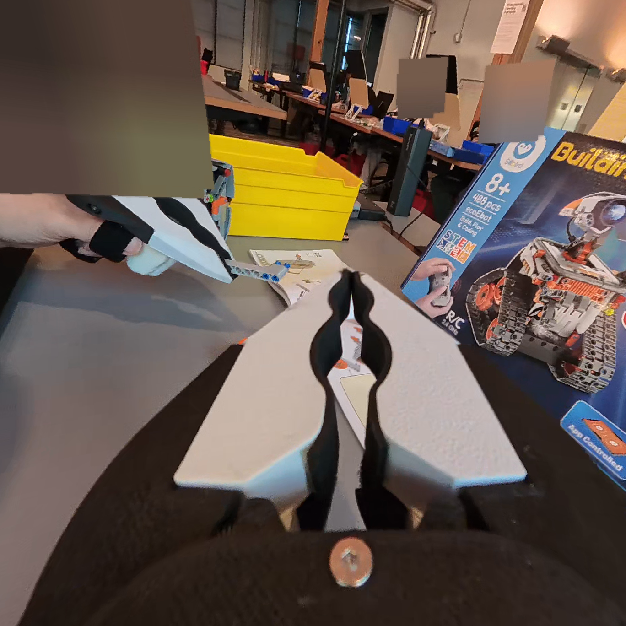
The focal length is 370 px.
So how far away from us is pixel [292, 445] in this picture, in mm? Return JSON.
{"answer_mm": 72}
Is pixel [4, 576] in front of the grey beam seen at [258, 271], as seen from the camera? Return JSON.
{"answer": true}
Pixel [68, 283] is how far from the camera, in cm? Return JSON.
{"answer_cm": 38.7}
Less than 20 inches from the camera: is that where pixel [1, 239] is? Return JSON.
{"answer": true}
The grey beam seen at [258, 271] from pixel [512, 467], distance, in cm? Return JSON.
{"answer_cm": 25.5}
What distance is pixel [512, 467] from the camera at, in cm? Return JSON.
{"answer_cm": 6.3}
